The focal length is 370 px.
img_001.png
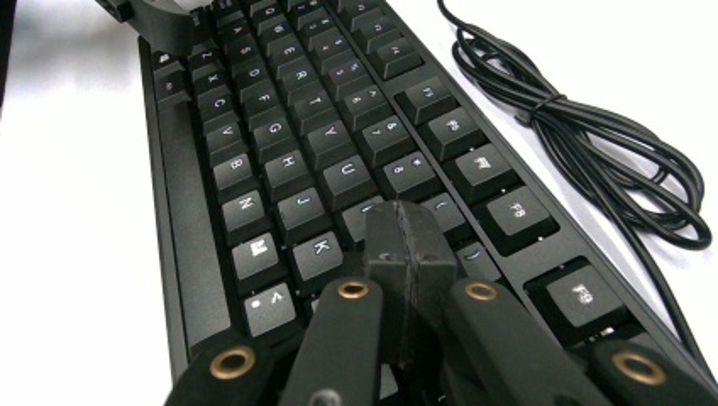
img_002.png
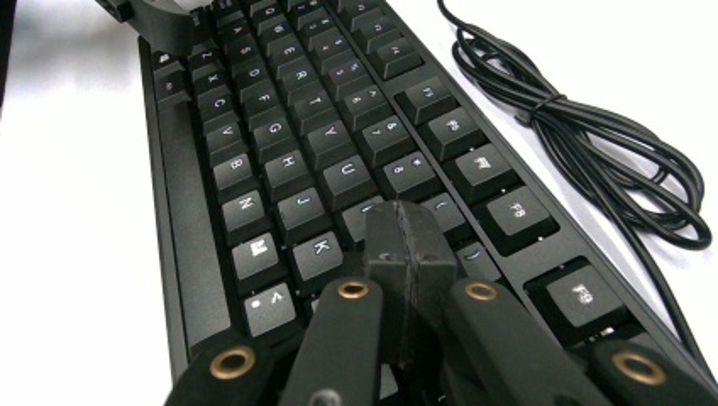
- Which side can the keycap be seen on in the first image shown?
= right
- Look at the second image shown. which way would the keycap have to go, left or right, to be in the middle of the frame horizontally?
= left
